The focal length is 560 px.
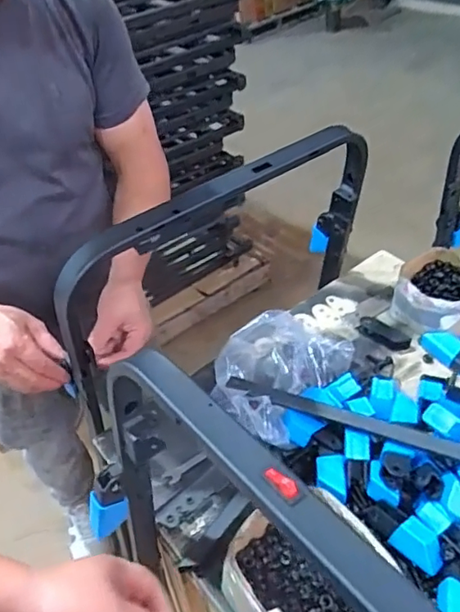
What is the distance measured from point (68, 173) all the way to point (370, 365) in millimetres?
524

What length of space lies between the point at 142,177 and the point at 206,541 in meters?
0.56

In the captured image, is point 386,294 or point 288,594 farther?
point 386,294

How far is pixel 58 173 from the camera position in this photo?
2.450 feet

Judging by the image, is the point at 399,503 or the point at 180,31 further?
the point at 180,31

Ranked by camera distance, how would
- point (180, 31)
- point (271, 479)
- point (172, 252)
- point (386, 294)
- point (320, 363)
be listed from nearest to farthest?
point (271, 479) → point (320, 363) → point (386, 294) → point (180, 31) → point (172, 252)

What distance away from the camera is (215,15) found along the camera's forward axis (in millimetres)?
1620

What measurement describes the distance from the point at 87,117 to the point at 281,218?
2006mm

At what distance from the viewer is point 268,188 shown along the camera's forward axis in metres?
2.60

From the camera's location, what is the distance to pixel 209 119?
1.81 meters

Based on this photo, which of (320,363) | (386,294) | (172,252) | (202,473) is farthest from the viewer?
(172,252)

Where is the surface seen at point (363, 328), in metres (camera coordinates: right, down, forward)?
(0.216, 0.036, 0.929)

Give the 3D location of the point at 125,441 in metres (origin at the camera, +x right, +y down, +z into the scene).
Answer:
(-0.102, 0.132, 0.539)

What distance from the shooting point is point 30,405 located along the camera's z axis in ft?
3.17

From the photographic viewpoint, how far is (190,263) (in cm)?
211.4

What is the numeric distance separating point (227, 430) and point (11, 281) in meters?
0.53

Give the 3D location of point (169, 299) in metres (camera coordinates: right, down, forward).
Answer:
(-0.229, -0.027, 2.056)

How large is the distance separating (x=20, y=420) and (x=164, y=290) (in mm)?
1122

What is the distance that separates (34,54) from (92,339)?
37.5 cm

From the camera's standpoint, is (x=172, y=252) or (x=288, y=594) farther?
(x=172, y=252)

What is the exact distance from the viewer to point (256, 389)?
775mm

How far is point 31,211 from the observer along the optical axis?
0.75 meters

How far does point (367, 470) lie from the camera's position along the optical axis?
0.71 m
